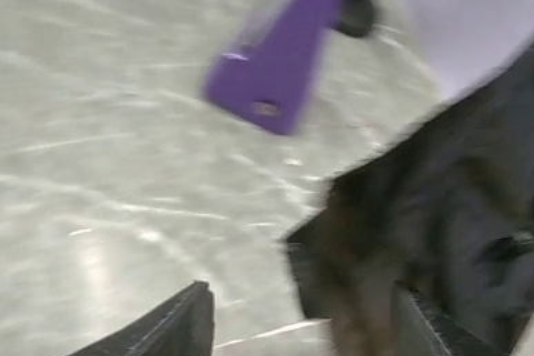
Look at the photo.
Along the tool axis, the bag located at (x=516, y=163) sits beyond the tool tip by 0.038 m.
In this image, the bag located at (x=516, y=163) sits on the gripper's right.
